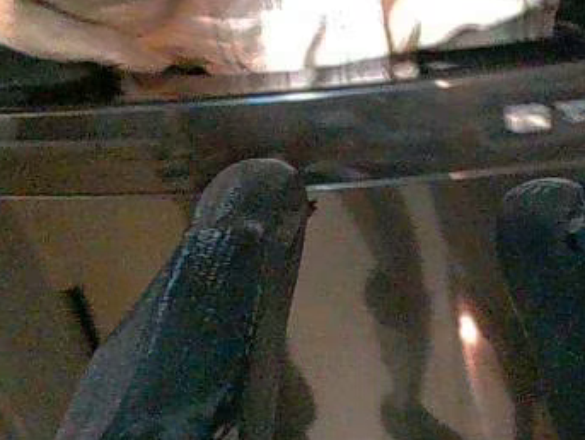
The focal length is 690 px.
I'm trying to tell which is farther from the camera, the point at (324,21) or the point at (521,86).
the point at (324,21)

I'm trying to tell which is farther from the camera, the point at (439,174) or the point at (89,86).
the point at (89,86)

The point at (92,2) — depth?
356 millimetres

Tell me the distance from the viewpoint to the point at (234,23).
410 millimetres

Is the point at (301,0) less than 940 millimetres away from where the picture was taken? Write 1 for yes and 0 for no.
1

